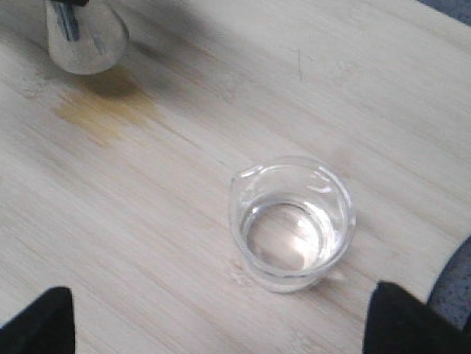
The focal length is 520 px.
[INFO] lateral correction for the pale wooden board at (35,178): Left
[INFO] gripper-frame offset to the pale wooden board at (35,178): 9.9 cm left; 2.3 cm down; 15.7 cm forward
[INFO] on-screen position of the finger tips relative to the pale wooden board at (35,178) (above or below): Below
